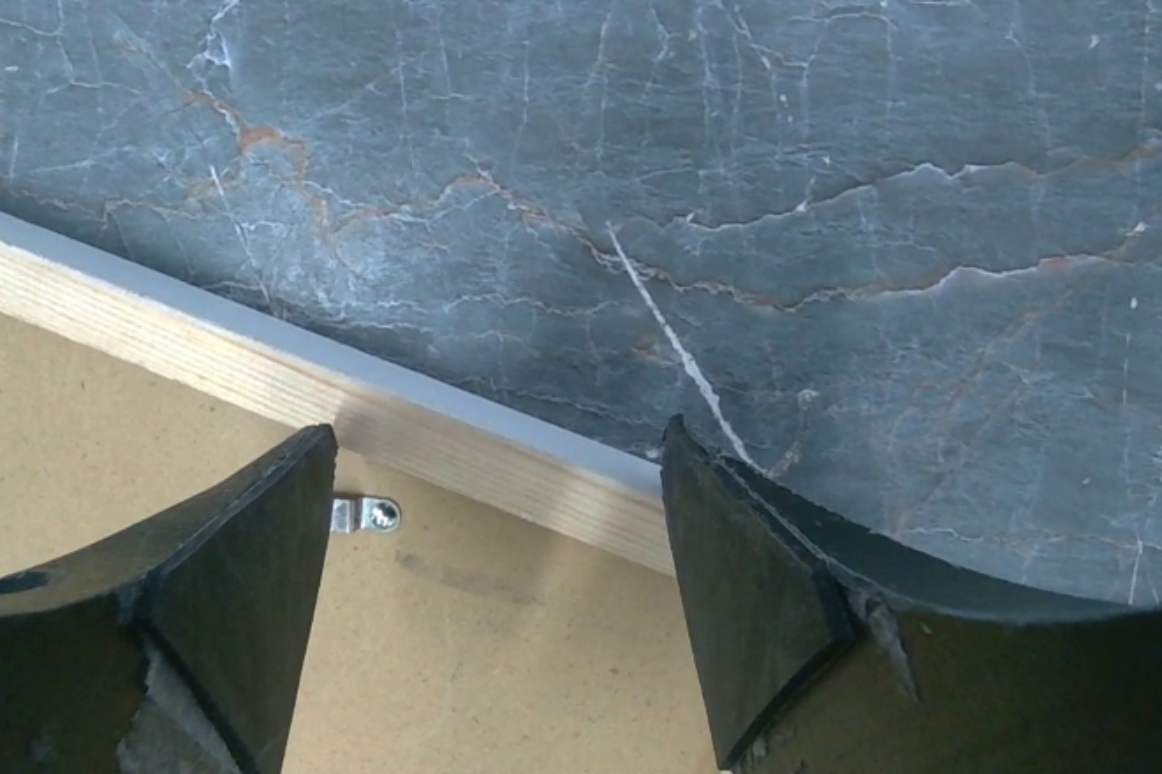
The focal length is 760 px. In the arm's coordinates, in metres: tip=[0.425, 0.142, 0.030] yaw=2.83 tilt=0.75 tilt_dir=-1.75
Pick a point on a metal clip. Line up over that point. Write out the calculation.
Metal clip: at (370, 514)
Going straight down, the gripper lands at: (502, 429)
Gap right in the picture ≈ -0.030 m
Gap up in the picture ≈ -0.022 m
Picture right, in the arm's axes = (cos(yaw), sin(yaw)) = (cos(2.83), sin(2.83)) = (-0.952, 0.307)
Picture up, in the arm's axes = (-sin(yaw), cos(yaw)) = (-0.307, -0.952)
Move = gap right * picture right + gap up * picture up = -0.030 * (-0.952, 0.307) + (-0.022) * (-0.307, -0.952) = (0.035, 0.012) m
New position = tip + move = (0.425, 0.142) + (0.035, 0.012) = (0.460, 0.154) m
Distance to move = sqrt(0.035^2 + 0.012^2) = 0.037 m
Lined up already (within 0.02 m)? 0.037 >= 0.02, so no
